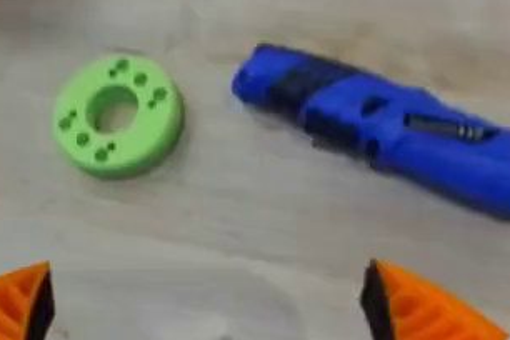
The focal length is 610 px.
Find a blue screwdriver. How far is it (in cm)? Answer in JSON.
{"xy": [380, 119], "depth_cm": 35.3}
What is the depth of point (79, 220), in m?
0.421
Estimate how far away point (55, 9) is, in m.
0.477
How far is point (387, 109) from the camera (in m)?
0.354
